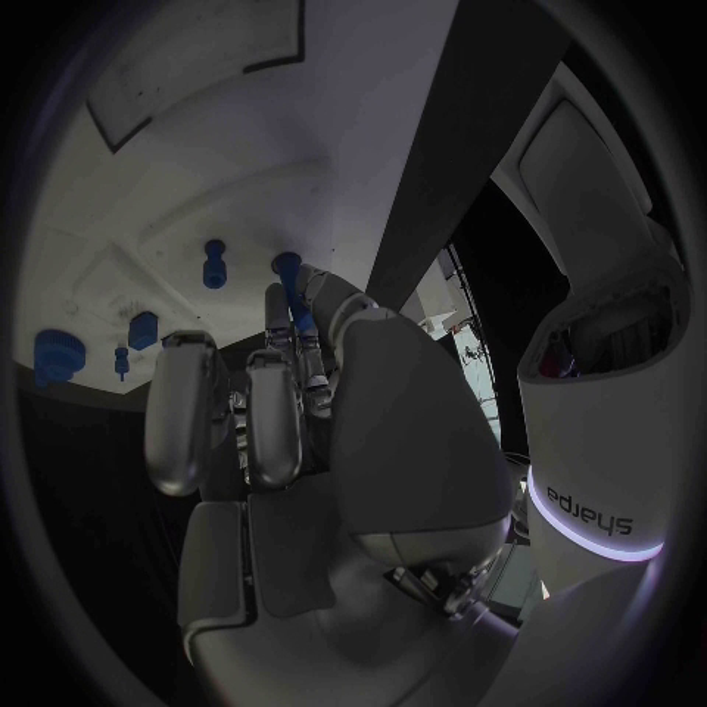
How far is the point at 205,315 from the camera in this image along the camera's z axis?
0.146 m

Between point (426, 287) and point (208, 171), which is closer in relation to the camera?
point (208, 171)

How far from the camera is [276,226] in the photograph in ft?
0.341

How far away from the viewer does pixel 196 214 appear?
73 millimetres

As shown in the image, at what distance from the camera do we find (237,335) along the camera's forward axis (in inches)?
8.03

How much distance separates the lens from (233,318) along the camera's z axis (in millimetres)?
171

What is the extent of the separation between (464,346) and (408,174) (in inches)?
161.39

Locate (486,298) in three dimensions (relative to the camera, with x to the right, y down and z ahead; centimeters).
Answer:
(77.8, -24.4, 93.6)

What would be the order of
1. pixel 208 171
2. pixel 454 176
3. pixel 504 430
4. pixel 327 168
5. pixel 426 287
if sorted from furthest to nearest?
pixel 426 287 → pixel 504 430 → pixel 454 176 → pixel 327 168 → pixel 208 171

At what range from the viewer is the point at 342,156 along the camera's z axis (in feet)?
0.281

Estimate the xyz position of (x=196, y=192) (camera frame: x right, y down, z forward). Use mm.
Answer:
(-72, -61, 66)

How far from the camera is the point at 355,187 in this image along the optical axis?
10.7cm

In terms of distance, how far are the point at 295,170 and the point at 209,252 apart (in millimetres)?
59

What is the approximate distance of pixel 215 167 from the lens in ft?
0.204

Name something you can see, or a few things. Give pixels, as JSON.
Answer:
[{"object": "board", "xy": [192, 164]}]

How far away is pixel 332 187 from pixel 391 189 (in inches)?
1.82

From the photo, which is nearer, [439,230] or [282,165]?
[282,165]

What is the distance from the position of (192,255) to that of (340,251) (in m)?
0.111
